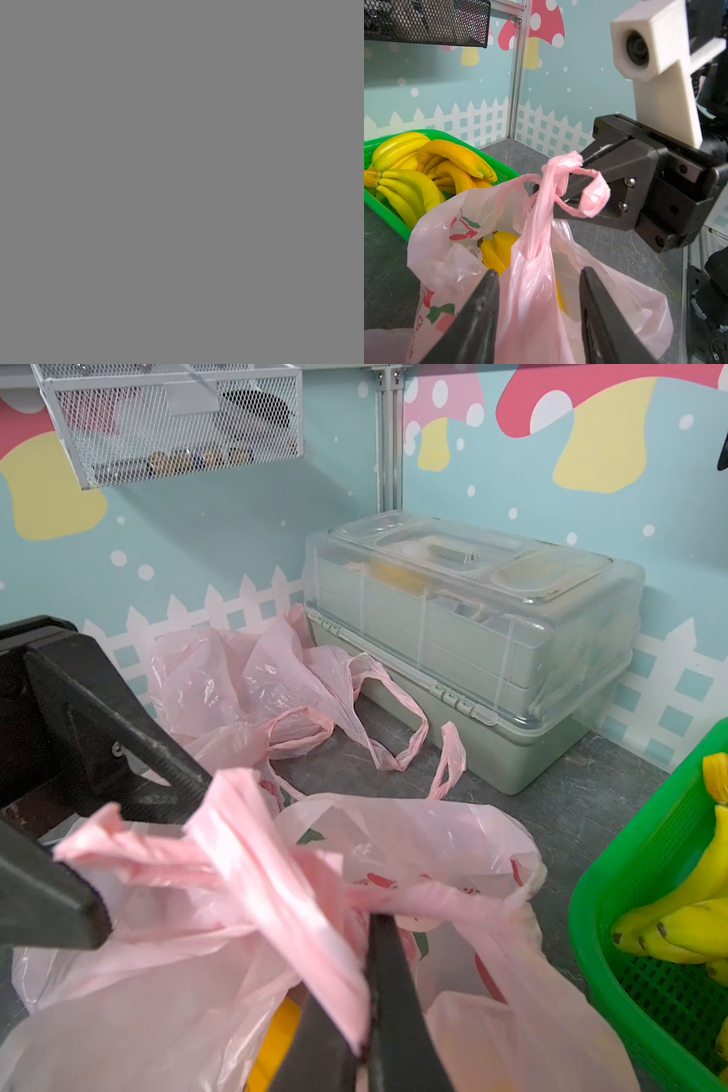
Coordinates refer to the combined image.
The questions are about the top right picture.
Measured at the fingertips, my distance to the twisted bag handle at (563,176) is 59 mm.
